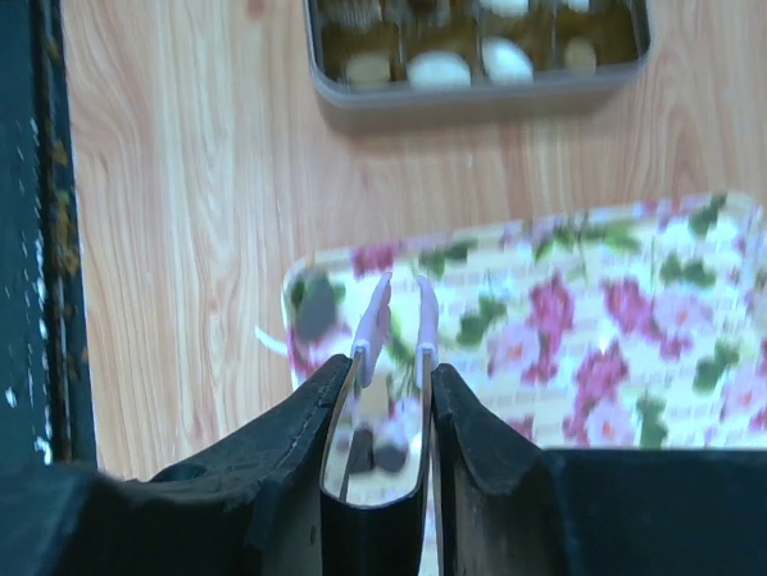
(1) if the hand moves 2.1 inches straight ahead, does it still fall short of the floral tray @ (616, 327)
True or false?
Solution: true
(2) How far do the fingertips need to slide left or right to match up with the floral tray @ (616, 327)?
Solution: right by 5.1 inches
